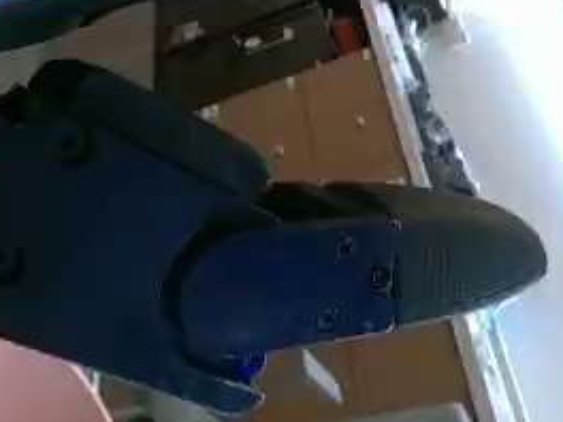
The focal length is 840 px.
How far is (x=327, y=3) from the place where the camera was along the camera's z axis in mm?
3089

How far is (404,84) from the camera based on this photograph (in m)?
2.753

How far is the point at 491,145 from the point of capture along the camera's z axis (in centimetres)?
268.3

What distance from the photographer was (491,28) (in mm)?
3000

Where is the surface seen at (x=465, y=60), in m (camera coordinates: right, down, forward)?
(0.669, -0.544, 2.958)

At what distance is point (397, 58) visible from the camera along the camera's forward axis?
287.6 cm

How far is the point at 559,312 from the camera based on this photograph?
2243mm

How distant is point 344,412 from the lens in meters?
1.931

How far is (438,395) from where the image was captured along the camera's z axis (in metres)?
1.928

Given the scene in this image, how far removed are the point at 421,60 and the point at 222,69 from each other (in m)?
0.725

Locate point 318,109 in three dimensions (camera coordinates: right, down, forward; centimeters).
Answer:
(12.1, -32.3, 266.2)

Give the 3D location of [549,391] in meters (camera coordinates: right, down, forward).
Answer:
(0.686, 0.462, 2.137)

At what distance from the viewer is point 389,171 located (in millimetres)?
2394
